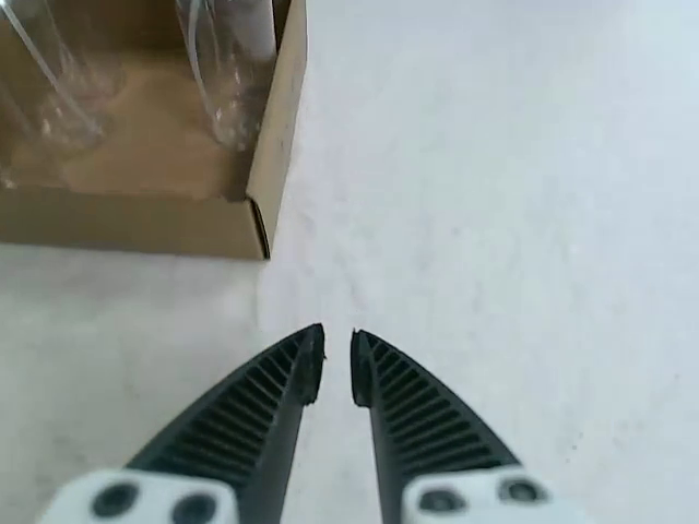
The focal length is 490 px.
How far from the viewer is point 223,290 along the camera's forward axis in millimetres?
245

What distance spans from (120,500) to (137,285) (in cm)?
19.1

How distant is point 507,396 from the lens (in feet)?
0.726

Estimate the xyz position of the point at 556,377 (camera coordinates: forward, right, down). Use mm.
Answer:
(227, 91, 53)

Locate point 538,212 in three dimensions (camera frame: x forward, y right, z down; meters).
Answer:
(0.276, 0.101, -0.028)

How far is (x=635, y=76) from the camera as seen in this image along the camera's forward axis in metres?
0.351

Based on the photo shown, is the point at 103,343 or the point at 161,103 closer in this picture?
the point at 103,343

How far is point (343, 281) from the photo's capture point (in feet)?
0.817

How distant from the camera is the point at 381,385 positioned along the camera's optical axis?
0.109 metres

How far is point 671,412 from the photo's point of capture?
0.221 metres

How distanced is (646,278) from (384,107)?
0.183 m

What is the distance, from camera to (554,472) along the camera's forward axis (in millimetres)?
206

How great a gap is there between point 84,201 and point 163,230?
3.5 centimetres

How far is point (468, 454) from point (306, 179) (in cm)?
21.9

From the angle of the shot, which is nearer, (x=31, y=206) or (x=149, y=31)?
(x=31, y=206)

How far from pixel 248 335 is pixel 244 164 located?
113mm

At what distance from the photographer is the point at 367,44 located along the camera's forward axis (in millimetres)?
354

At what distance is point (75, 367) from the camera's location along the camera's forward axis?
0.223 m

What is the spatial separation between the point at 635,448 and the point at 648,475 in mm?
11

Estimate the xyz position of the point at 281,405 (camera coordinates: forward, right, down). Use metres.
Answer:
(0.101, -0.016, 0.029)
